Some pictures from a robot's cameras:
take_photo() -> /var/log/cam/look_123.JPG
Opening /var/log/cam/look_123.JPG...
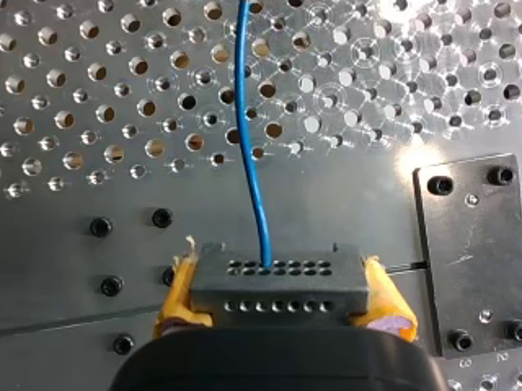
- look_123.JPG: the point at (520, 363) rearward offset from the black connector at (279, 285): 14.5 cm
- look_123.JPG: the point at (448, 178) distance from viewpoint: 24.2 cm
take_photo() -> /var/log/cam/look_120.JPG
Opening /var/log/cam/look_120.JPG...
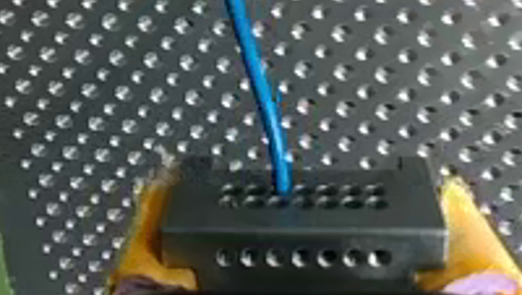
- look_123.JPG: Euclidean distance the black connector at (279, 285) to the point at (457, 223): 16.5 cm
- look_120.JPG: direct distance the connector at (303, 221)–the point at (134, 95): 31.4 cm
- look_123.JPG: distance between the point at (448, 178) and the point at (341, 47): 8.3 cm
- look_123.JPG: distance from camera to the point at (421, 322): 25.4 cm
